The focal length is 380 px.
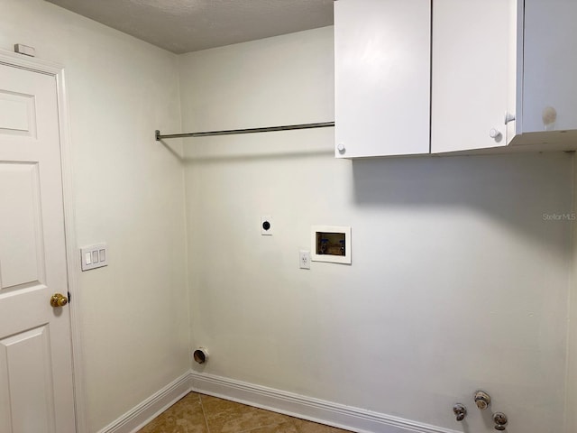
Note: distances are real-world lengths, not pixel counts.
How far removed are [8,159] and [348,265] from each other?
1.76 metres

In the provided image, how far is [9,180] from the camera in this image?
168 cm

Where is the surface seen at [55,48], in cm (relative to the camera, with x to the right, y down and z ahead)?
(-114, -82, 187)

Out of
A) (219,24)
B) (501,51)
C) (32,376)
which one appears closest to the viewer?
(501,51)

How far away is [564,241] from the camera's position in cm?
179

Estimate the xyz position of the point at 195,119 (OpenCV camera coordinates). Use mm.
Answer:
(-639, -663, 2629)

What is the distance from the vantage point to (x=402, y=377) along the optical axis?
2180 mm

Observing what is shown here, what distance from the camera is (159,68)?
97.6 inches

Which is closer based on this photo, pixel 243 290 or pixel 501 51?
pixel 501 51

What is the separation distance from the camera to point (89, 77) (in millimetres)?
2045

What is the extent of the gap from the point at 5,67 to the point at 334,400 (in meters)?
2.42

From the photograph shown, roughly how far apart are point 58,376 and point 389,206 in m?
1.91

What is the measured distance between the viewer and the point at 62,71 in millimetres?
1885

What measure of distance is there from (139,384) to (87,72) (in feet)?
6.06

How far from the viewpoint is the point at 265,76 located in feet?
7.84

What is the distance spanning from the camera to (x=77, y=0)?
1826mm

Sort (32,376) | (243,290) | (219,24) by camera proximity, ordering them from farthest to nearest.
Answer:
(243,290) → (219,24) → (32,376)

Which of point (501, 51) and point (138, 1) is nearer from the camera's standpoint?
point (501, 51)

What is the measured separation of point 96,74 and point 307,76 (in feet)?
3.85

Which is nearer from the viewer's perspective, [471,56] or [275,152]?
[471,56]

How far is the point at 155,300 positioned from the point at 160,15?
1.68m

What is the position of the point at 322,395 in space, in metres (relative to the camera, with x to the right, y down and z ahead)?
(0.21, 1.12, 2.40)

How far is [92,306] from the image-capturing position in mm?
2088
